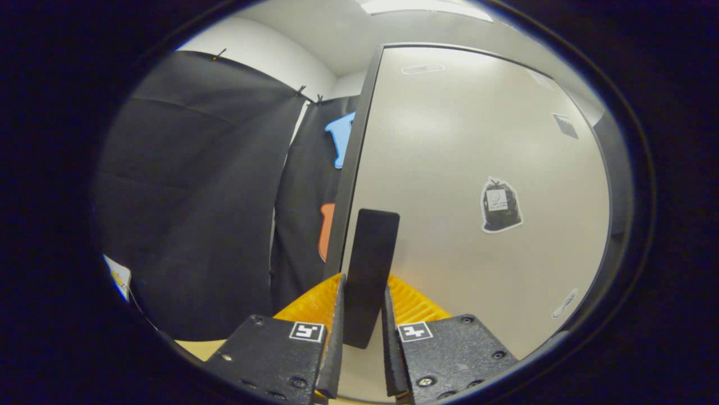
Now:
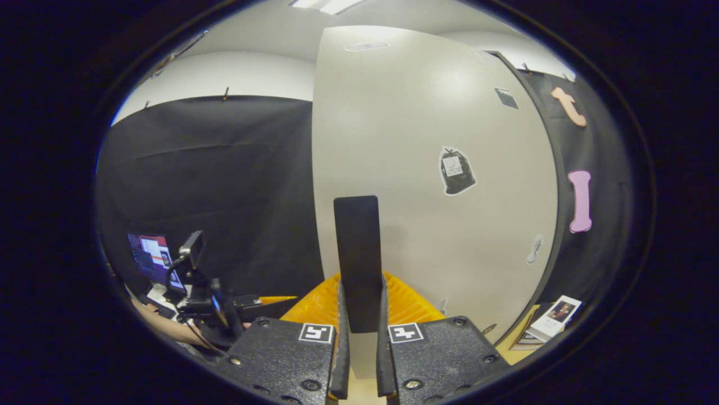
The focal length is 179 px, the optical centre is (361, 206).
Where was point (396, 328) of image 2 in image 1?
on the gripper
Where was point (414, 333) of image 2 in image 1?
on the gripper
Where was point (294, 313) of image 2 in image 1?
on the gripper
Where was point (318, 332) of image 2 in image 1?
on the gripper
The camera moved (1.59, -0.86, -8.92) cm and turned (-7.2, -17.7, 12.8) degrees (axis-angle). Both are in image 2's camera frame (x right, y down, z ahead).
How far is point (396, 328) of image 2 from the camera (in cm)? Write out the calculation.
Same point in image 1: it moves with the camera, so can't triangulate
Depth ≈ 6.3 cm
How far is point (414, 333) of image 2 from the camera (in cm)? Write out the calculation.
Same point in image 1: it moves with the camera, so can't triangulate
Depth ≈ 5.8 cm
